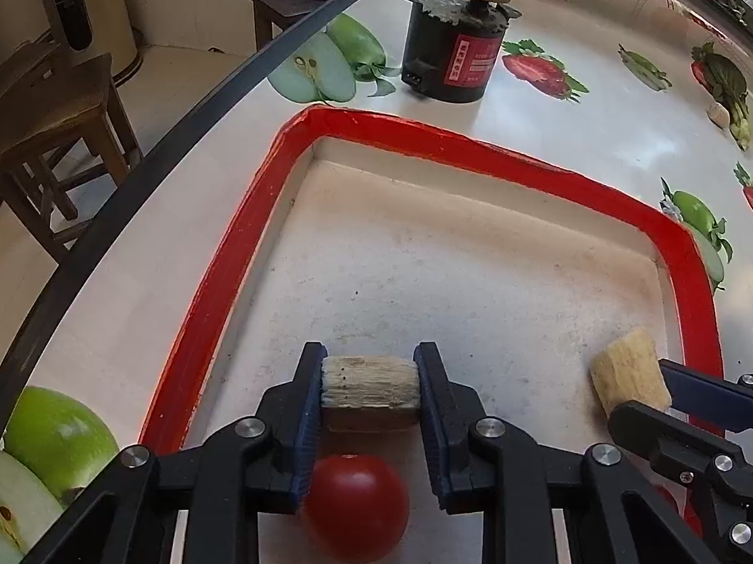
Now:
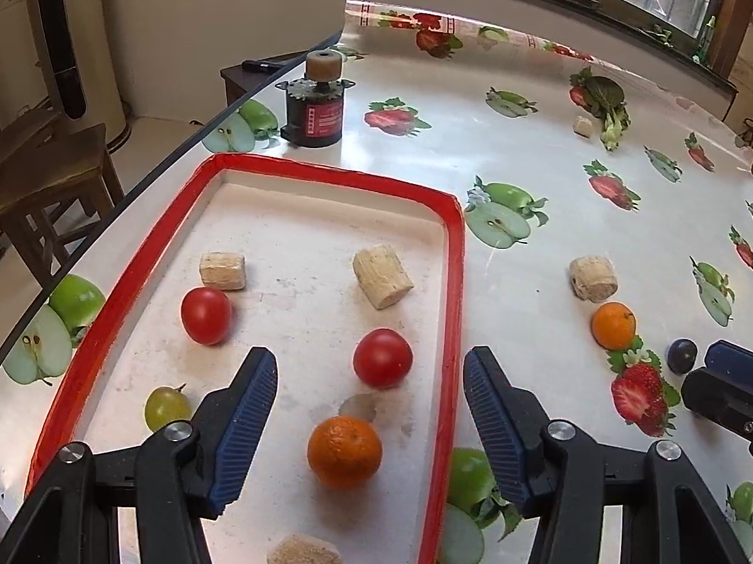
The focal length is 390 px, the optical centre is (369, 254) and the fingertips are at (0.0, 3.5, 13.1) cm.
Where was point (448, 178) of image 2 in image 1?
[635, 178]
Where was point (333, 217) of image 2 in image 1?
[513, 241]
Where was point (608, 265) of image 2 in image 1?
out of view
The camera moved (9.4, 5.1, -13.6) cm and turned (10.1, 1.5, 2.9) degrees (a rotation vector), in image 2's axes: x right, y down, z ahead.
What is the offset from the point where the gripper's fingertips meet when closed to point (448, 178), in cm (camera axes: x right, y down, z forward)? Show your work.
In image 1: (635, 178)
Lens distortion: too large to triangulate
Depth ≈ 35.8 cm
Right of the camera ≈ 7.5 cm
Down from the camera ≈ -7.2 cm
From the fingertips = (right, down, depth) - fingertips = (7.5, -7.2, 35.8) - (0.0, 3.5, 13.1) = (7.5, -10.7, 22.7) cm
Is that point where the fingertips would close? no
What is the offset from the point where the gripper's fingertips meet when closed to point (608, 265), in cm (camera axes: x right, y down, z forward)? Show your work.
In image 1: out of view, so can't triangulate
Depth ≈ 25.7 cm
Right of the camera ≈ 18.3 cm
Down from the camera ≈ 0.9 cm
From the fingertips = (right, down, depth) - fingertips = (18.3, 0.9, 25.7) - (0.0, 3.5, 13.1) = (18.3, -2.6, 12.6) cm
Is that point where the fingertips would close? no
